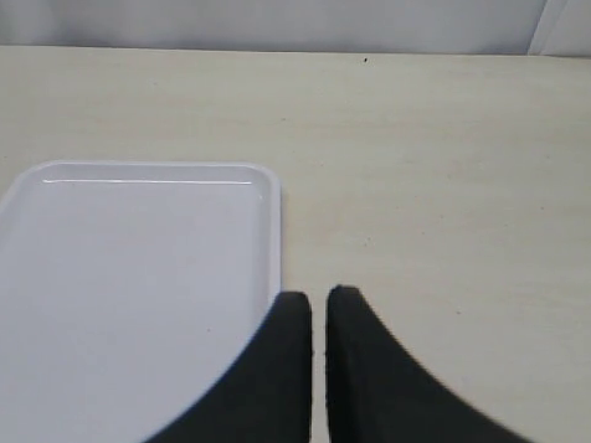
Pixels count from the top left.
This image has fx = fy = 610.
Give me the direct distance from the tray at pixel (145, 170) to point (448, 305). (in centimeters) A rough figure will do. 25cm
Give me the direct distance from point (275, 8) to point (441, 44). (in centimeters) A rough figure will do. 19cm
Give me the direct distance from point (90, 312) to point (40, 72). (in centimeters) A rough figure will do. 37cm
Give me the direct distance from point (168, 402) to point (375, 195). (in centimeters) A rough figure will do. 23cm
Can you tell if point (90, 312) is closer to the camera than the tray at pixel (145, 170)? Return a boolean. true
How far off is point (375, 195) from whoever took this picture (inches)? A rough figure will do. 18in
